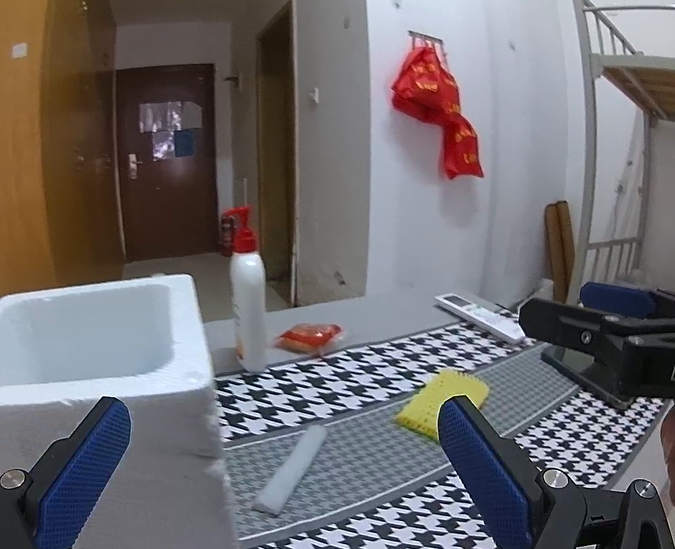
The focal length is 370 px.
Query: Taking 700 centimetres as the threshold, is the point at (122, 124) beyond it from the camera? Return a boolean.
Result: False
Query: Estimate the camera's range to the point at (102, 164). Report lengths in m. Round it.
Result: The camera is 2.36 metres from the point at (102, 164).
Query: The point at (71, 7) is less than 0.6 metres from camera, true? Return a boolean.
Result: False
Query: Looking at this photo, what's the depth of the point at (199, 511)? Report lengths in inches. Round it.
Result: Maybe 7 inches.
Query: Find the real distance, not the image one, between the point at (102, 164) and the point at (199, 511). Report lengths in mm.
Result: It's about 2948 millimetres.
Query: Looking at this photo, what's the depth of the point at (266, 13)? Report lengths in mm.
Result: Approximately 2272 millimetres.
